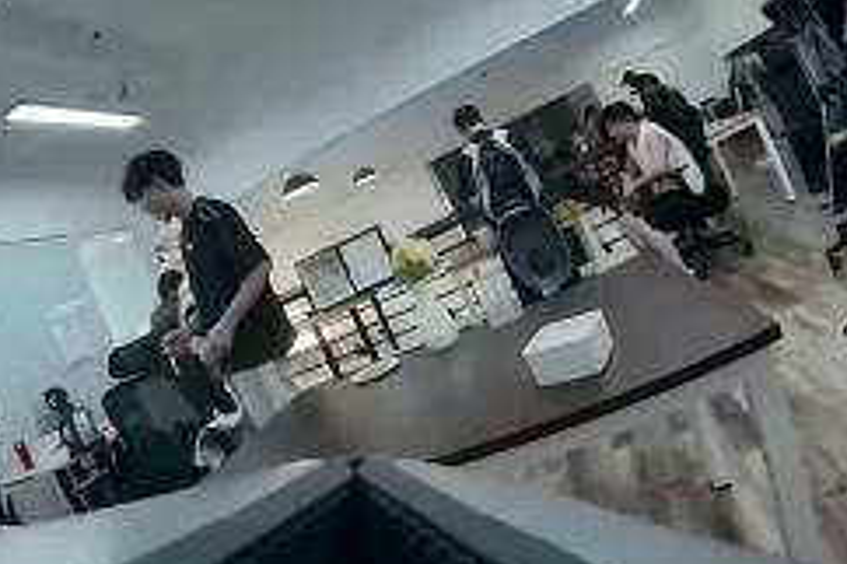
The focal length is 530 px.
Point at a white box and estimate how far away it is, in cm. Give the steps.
Location: (572, 352)
Endpoints: (529, 364), (609, 337)
Size in pixels = √((609 − 529)² + (364 − 337)²) = 84 px
True size ≈ 14.4 cm
Depth = focal length × true size / size in pixels = 530 × 14.4 / 84 = 90.9 cm
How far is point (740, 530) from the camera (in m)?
1.12
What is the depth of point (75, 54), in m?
4.08
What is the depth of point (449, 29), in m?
4.45
